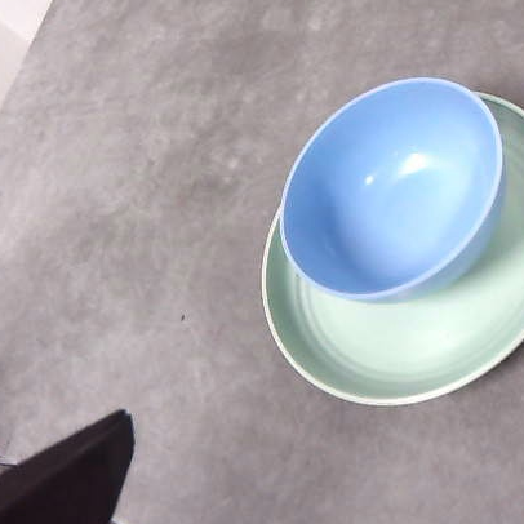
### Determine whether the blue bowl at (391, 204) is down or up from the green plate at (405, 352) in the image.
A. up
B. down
A

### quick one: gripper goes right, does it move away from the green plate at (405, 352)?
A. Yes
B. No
B

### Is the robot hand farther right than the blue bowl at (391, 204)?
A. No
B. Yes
A

